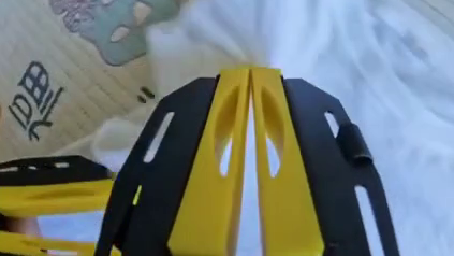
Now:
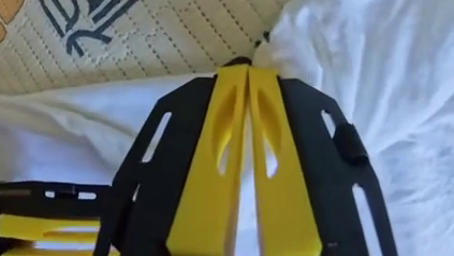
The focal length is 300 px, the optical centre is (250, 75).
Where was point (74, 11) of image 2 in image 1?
[29, 109]
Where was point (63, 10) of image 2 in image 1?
[23, 111]
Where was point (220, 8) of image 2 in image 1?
[109, 80]
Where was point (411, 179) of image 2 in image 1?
hidden
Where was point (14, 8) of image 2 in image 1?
out of view
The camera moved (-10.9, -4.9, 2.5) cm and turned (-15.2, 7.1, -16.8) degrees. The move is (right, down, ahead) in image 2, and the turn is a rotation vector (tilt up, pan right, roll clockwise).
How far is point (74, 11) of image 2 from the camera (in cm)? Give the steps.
Match in image 1: (29, 109)
Lens distortion: too large to triangulate
Depth ≈ 17.7 cm
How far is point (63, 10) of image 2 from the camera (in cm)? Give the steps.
Match in image 1: (23, 111)
Lens distortion: too large to triangulate
Depth ≈ 17.7 cm
